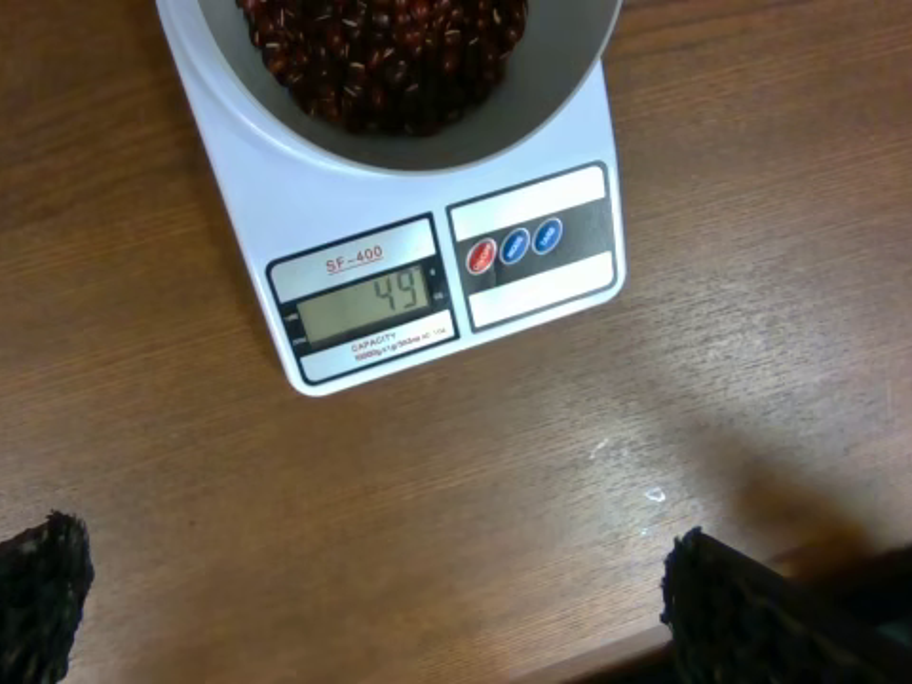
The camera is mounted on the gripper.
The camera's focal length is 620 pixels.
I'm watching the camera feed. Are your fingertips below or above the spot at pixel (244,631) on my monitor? above
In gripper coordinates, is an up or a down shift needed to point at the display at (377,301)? down
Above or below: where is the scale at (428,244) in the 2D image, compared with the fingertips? above
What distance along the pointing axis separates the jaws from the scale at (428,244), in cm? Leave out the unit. 16.7
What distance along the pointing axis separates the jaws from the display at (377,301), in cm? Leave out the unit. 16.1
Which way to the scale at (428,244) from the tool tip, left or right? right
